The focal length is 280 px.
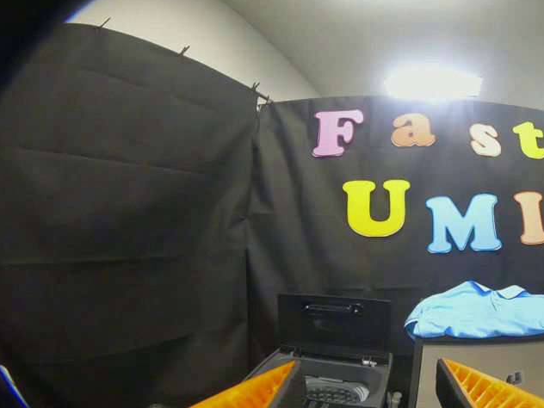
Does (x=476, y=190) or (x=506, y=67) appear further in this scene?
(x=506, y=67)

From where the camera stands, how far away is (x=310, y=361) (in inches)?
23.66

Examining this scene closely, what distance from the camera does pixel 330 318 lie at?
0.644 meters

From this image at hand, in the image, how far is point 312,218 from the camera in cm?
130.3

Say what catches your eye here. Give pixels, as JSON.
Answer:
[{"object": "beige cabinet", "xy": [540, 365]}, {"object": "light blue shirt", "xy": [499, 312]}]

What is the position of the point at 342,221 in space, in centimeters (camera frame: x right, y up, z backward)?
(32.1, -9.2, -126.4)

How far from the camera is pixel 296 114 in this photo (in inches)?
59.43

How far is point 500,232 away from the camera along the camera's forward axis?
91.2cm

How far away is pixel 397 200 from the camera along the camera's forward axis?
47.25 inches

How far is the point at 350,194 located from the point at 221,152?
651 mm

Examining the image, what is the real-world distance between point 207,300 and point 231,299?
145mm

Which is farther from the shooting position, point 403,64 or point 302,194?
point 403,64

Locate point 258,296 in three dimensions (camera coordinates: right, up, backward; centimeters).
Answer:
(-8.0, -46.9, -122.7)

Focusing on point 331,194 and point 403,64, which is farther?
point 403,64

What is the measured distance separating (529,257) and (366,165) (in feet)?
3.026

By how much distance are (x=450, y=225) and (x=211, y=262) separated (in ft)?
3.470

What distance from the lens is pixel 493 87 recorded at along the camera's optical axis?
1.911 m

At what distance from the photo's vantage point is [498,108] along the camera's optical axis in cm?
109.7
